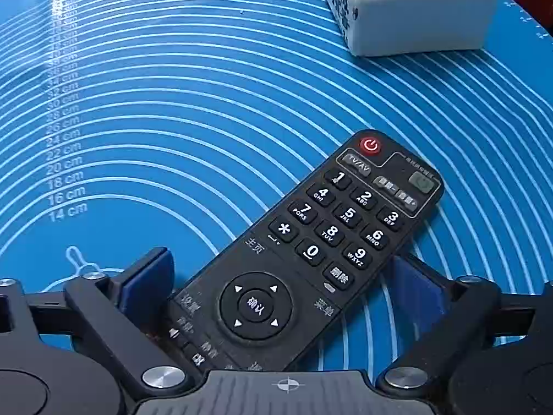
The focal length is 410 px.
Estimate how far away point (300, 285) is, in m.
0.14
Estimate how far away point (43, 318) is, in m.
0.08
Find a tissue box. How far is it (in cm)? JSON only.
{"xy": [389, 4], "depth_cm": 19.5}
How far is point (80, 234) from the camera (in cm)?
17.0
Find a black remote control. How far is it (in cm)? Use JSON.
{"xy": [255, 310], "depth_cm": 13.3}
